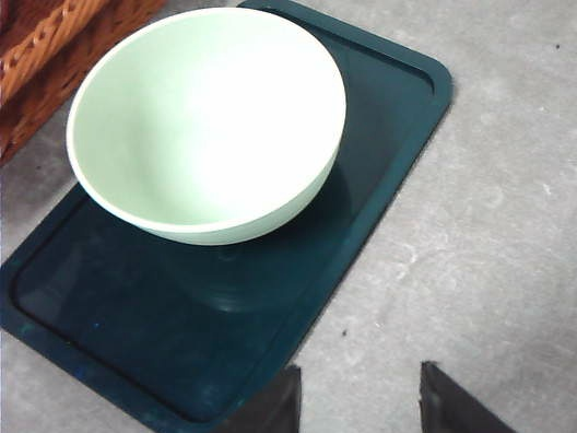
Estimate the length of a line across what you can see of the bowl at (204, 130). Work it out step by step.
Actual size ≈ 13.3 cm
Edge pixels: (78, 91), (335, 155)
Apparent size = √((335 - 78)² + (155 - 91)²) = 265 px
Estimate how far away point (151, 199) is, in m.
0.26
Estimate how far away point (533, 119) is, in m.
0.31
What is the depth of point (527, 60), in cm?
32.7
